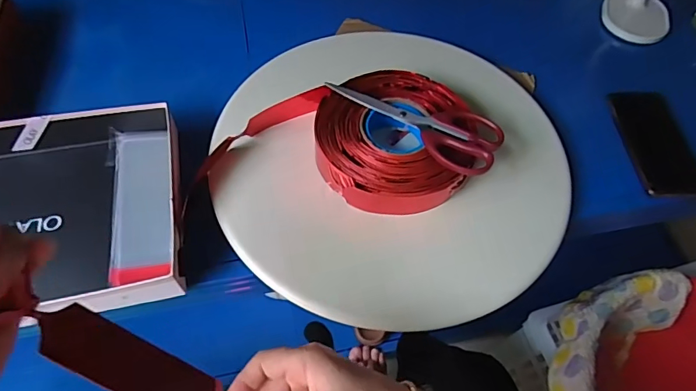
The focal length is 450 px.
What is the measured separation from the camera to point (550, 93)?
31.81 inches

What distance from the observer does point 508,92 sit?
586 millimetres

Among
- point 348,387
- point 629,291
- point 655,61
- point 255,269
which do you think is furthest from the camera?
point 655,61

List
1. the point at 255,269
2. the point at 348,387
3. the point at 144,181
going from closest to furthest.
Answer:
the point at 348,387
the point at 255,269
the point at 144,181

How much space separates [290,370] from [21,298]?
0.562 ft

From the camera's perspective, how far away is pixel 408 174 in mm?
468

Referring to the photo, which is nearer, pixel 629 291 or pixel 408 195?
pixel 408 195

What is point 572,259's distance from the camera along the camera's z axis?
846 mm

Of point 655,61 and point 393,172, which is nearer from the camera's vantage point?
point 393,172

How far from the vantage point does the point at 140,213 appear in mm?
486

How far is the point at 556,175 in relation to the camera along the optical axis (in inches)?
20.71

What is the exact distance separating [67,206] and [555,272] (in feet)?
2.717

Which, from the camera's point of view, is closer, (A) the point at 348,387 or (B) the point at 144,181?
(A) the point at 348,387

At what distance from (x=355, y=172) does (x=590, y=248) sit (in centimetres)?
58.2

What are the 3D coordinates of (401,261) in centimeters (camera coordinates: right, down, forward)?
(5.8, 7.2, 49.1)

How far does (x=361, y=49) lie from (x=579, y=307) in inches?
18.61

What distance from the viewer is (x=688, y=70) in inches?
26.82

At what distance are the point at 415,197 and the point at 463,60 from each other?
0.252 metres

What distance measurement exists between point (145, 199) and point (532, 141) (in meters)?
0.456

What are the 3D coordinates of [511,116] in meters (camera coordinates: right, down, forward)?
(0.207, -0.100, 0.573)

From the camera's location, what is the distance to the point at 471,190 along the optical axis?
1.700 feet

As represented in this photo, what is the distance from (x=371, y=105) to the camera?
1.660ft

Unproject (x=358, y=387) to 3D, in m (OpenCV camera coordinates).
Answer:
(0.007, 0.132, 0.310)
